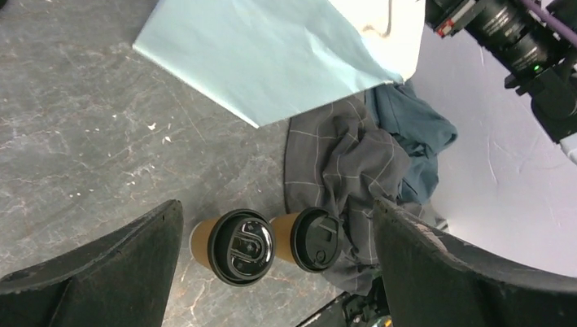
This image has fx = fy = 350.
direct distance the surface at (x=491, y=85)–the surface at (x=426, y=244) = 30.3 in.
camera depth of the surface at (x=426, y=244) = 3.7 in.
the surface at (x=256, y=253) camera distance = 16.1 in.
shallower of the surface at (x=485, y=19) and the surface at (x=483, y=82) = The surface at (x=485, y=19).
